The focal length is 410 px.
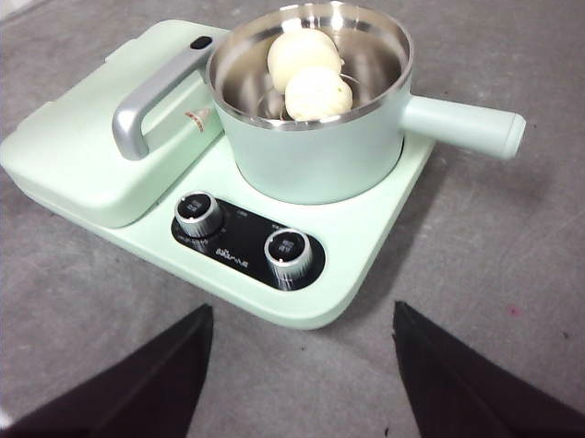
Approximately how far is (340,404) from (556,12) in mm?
578

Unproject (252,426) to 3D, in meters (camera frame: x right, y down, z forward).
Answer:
(-0.028, 0.145, 0.294)

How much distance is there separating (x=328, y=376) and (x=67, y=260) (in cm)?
27.2

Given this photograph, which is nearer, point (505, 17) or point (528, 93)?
point (528, 93)

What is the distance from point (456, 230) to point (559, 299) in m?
0.094

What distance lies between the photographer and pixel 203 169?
14.96 inches

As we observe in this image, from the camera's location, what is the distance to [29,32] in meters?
0.720

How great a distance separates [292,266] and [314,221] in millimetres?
54

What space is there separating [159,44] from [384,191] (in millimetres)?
306

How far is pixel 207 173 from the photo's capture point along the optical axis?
0.376 meters

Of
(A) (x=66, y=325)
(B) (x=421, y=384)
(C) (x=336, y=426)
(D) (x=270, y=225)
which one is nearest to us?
(B) (x=421, y=384)

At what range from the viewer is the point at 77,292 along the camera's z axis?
15.04 inches

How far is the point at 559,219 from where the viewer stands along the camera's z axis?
0.359 meters

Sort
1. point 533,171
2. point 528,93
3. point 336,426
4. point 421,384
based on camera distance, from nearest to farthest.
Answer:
point 421,384, point 336,426, point 533,171, point 528,93

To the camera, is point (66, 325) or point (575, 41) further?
point (575, 41)

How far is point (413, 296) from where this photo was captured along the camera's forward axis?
336 millimetres

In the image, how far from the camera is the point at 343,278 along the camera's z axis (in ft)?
0.966

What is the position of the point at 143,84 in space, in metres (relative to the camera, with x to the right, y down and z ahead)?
(-0.122, -0.110, 0.344)

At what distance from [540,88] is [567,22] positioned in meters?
0.152

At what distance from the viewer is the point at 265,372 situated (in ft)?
1.035

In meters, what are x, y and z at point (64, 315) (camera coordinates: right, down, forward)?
(-0.199, 0.085, 0.369)

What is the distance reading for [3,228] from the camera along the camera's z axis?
0.444m

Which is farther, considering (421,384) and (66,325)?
(66,325)
